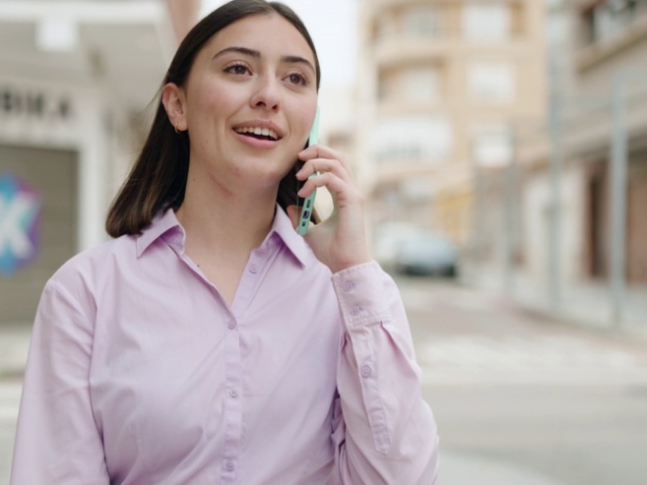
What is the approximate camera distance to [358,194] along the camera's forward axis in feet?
5.78

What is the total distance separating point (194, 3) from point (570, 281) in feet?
49.8

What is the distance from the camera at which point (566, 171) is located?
110 feet

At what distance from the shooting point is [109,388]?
67.1 inches

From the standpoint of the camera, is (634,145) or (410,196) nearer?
(634,145)

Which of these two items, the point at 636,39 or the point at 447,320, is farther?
the point at 636,39

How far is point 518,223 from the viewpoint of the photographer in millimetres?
42919

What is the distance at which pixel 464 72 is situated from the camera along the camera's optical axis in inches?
2280

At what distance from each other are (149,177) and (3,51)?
13.3 m

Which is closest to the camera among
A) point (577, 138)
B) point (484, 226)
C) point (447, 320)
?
point (447, 320)

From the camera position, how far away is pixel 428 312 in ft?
65.3

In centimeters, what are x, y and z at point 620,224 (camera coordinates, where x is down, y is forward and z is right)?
(-30, 1761, 511)

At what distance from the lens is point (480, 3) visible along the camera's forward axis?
58.5m

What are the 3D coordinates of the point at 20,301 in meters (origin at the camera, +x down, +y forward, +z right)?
(0.94, 15.41, -4.83)

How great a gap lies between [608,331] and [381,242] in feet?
69.8

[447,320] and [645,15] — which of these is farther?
[645,15]

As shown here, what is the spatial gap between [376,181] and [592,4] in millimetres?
31458

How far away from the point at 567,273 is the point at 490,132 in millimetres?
22408

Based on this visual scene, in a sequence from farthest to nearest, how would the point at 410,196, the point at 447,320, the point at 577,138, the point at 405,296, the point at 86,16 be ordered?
1. the point at 410,196
2. the point at 577,138
3. the point at 405,296
4. the point at 447,320
5. the point at 86,16

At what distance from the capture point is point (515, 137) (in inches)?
970

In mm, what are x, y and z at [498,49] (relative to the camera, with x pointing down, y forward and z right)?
(-11138, 58566, 10059)

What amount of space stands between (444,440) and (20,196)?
9801 millimetres

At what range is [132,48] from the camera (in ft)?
47.4
